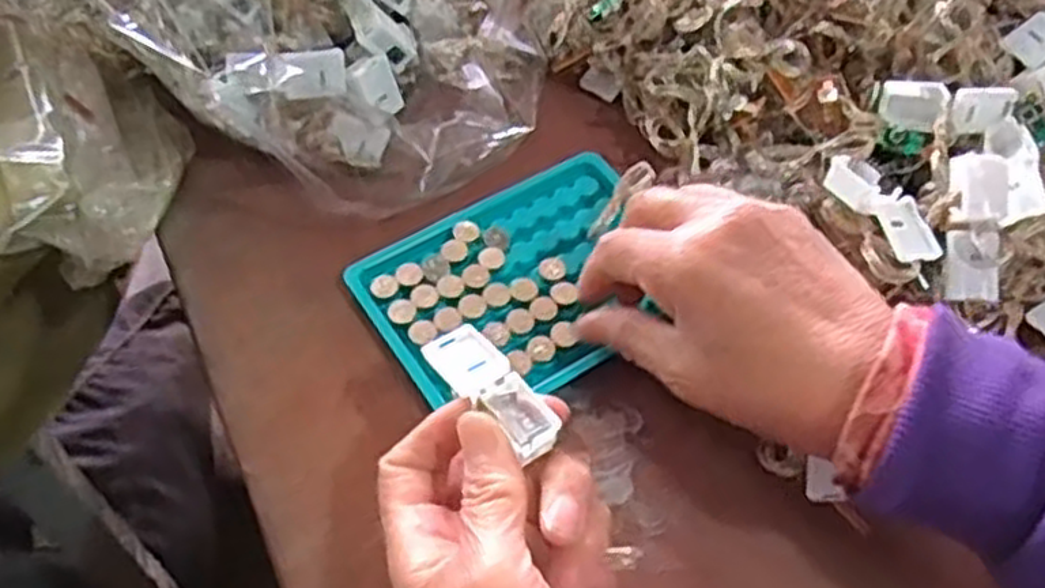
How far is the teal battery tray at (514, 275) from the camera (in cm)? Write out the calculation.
Edges: (358, 306), (619, 176)
Physical span ~ 12.2 cm
Apparent span = sqrt((619 - 358)**2 + (306 - 176)**2) = 292 px
Focal length ~ 940 px
Distance = focal length * physical span / apparent span = 940 * 12.2 / 292 = 39.3 cm
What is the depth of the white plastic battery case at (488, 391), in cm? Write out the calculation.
Edges: (442, 335), (549, 451)
Physical span ~ 5.1 cm
Apparent span = sqrt((549 - 442)**2 + (451 - 335)**2) = 158 px
Distance = focal length * physical span / apparent span = 940 * 5.1 / 158 = 30.3 cm
